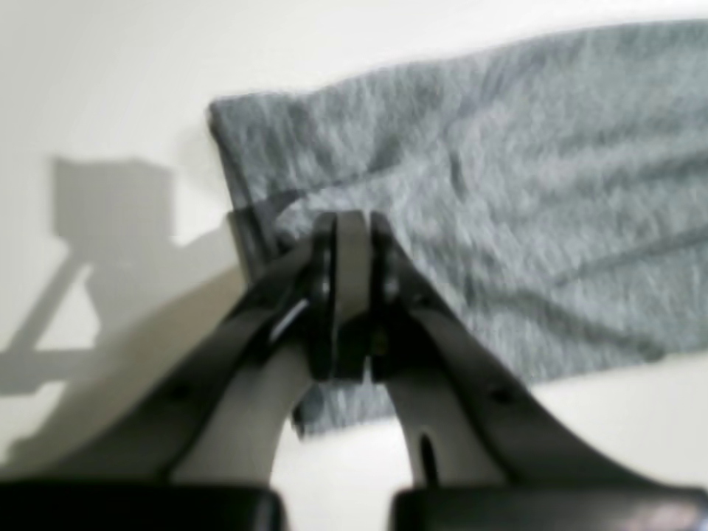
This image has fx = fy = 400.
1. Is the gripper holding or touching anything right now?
Its fingertips are over the grey fabric and seem to be at or near it, but a firm grip isn't clear.
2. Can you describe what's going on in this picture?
A rumpled grey piece of fabric lies on a pale, plain surface, with some folds and creases in it. A dark gripper reaches in from the bottom of the view, and a shadow falls across the surface on the left.
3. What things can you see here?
Grey fabric, a pale surface, a dark gripper and a shadow.
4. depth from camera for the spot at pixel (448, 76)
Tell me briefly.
Somewhere near 6.7 in.
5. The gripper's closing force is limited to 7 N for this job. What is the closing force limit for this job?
7 N
